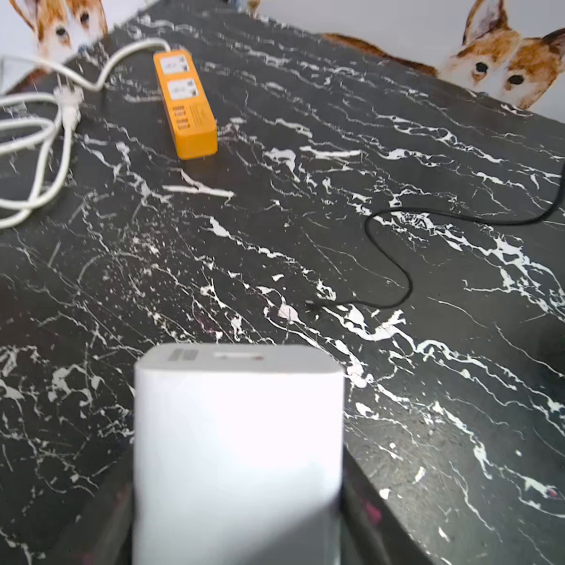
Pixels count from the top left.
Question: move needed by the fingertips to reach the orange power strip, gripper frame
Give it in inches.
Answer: 2.0 inches left; 2.7 inches up; 13.0 inches forward

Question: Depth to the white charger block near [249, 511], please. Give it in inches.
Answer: Around 2.5 inches

